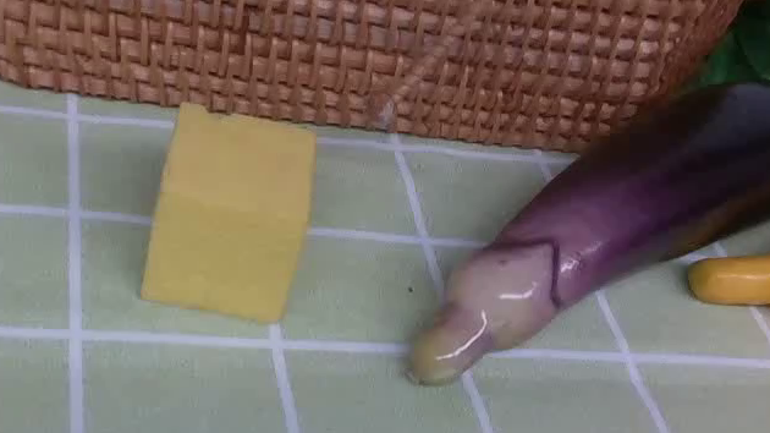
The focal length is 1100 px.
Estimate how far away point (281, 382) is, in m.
0.250
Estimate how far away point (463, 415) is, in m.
0.257
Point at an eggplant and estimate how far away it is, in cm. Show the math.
Pixel: (714, 160)
Edge pixels: (573, 163), (629, 274)
Span in pixels = √((629 - 573)² + (274 - 163)²) = 124 px
True span ≈ 3.4 cm
Distance = focal length · true span / span in pixels = 1100 · 3.4 / 124 = 30.2 cm
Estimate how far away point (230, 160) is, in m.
0.250
